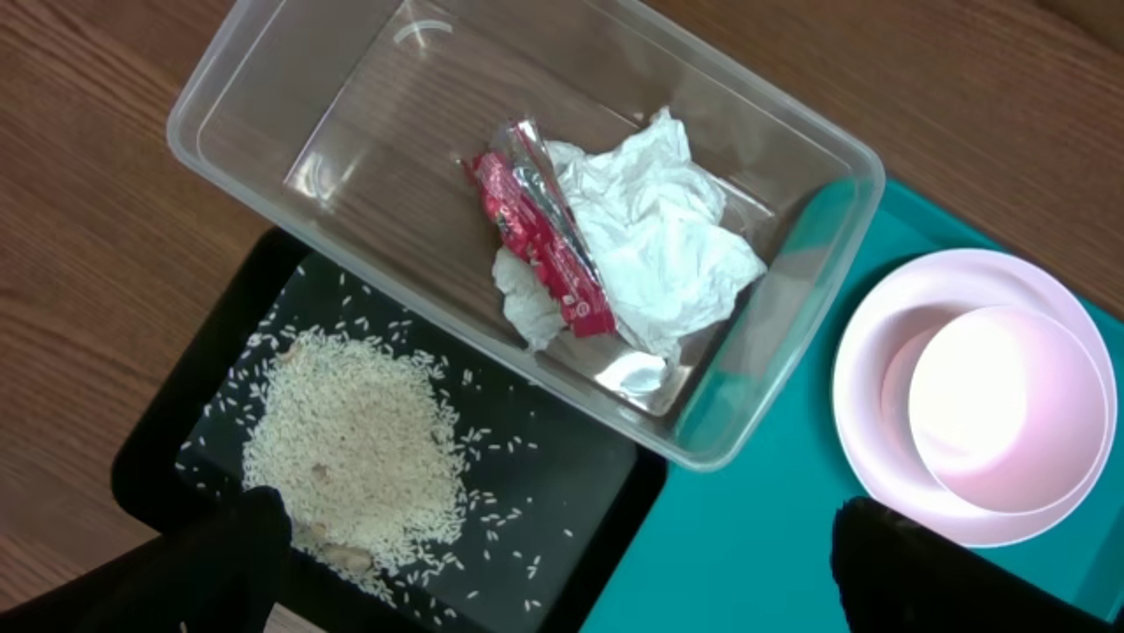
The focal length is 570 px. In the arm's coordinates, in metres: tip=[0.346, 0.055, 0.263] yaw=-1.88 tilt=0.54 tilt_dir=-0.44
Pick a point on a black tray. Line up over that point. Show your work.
Black tray: at (590, 477)
Spot straight below the gripper: (530, 404)
Error right in the picture: about 0.039 m
Error up in the picture: about -0.046 m
Picture right, in the arm's axes = (cos(yaw), sin(yaw)) = (cos(-1.88), sin(-1.88)) = (-0.304, -0.953)
Picture up, in the arm's axes = (-sin(yaw), cos(yaw)) = (0.953, -0.304)
Move = error right * picture right + error up * picture up = 0.039 * (-0.304, -0.953) + (-0.046) * (0.953, -0.304) = (-0.056, -0.023) m
Goal = tip + move = (0.346, 0.055) + (-0.056, -0.023) = (0.290, 0.032) m
Length of the move = sqrt((-0.056)^2 + (-0.023)^2) = 0.061 m
Lined up before the move (within 0.02 m)? 0.061 >= 0.02, so no
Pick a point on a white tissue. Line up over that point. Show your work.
White tissue: at (677, 264)
Spot straight below the gripper: (530, 404)
Error right in the picture: about 0.087 m
Error up in the picture: about 0.087 m
Picture right, in the arm's axes = (cos(yaw), sin(yaw)) = (cos(-1.88), sin(-1.88)) = (-0.304, -0.953)
Picture up, in the arm's axes = (-sin(yaw), cos(yaw)) = (0.953, -0.304)
Move = error right * picture right + error up * picture up = 0.087 * (-0.304, -0.953) + 0.087 * (0.953, -0.304) = (0.056, -0.109) m
Goal = tip + move = (0.346, 0.055) + (0.056, -0.109) = (0.402, -0.054) m
Length of the move = sqrt(0.056^2 + (-0.109)^2) = 0.123 m
Lined up before the move (within 0.02 m)? 0.123 >= 0.02, so no
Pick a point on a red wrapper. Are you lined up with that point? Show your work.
Red wrapper: at (513, 169)
Spot straight below the gripper: (530, 404)
Error right in the picture: about -0.013 m
Error up in the picture: about 0.135 m
Picture right, in the arm's axes = (cos(yaw), sin(yaw)) = (cos(-1.88), sin(-1.88)) = (-0.304, -0.953)
Picture up, in the arm's axes = (-sin(yaw), cos(yaw)) = (0.953, -0.304)
Move = error right * picture right + error up * picture up = -0.013 * (-0.304, -0.953) + 0.135 * (0.953, -0.304) = (0.133, -0.029) m
Goal = tip + move = (0.346, 0.055) + (0.133, -0.029) = (0.479, 0.026) m
Length of the move = sqrt(0.133^2 + (-0.029)^2) = 0.136 m
Lined up (within 0.02 m)? 0.136 >= 0.02, so no
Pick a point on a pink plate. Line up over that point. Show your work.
Pink plate: at (954, 282)
Spot straight below the gripper: (530, 404)
Error right in the picture: about 0.277 m
Error up in the picture: about 0.081 m
Picture right, in the arm's axes = (cos(yaw), sin(yaw)) = (cos(-1.88), sin(-1.88)) = (-0.304, -0.953)
Picture up, in the arm's axes = (-sin(yaw), cos(yaw)) = (0.953, -0.304)
Move = error right * picture right + error up * picture up = 0.277 * (-0.304, -0.953) + 0.081 * (0.953, -0.304) = (-0.007, -0.289) m
Goal = tip + move = (0.346, 0.055) + (-0.007, -0.289) = (0.339, -0.234) m
Length of the move = sqrt((-0.007)^2 + (-0.289)^2) = 0.289 m
Lined up before the move (within 0.02 m)? 0.289 >= 0.02, so no
